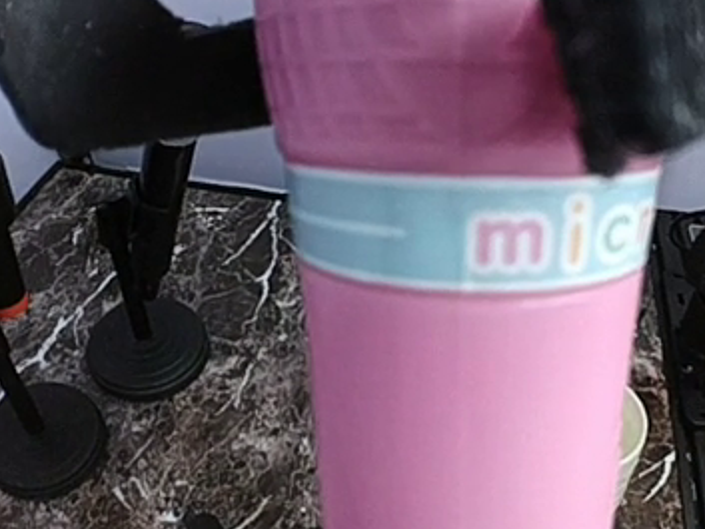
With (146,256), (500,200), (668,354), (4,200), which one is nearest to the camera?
(500,200)

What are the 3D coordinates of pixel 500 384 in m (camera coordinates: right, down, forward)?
(0.014, 0.011, 0.063)

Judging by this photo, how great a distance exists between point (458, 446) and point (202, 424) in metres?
0.505

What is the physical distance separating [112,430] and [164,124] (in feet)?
1.720

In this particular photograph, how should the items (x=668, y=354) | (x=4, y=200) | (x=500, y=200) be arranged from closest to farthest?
(x=500, y=200)
(x=4, y=200)
(x=668, y=354)

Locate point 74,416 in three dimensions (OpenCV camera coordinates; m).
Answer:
(-0.227, 0.126, 0.522)

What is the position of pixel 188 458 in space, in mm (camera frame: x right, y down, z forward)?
(-130, 152, 516)

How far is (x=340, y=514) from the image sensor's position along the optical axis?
0.247 feet

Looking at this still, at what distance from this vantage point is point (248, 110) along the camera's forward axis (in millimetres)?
70

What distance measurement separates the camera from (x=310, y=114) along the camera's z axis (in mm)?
64

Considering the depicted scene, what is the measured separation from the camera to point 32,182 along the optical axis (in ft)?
2.648

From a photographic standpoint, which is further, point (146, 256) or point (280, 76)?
point (146, 256)

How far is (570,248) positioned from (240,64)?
1.46 inches

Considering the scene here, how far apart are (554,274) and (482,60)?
20mm

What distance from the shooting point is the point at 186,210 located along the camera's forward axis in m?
0.748

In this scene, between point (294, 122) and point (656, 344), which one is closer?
point (294, 122)

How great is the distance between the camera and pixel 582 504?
0.070 m

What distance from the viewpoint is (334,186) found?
0.210ft

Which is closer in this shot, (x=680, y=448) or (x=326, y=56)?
(x=326, y=56)

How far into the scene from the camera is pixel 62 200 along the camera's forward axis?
762 millimetres

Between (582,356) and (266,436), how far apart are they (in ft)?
1.618

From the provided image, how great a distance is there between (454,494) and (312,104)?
0.134 feet

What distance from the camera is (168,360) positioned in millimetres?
569
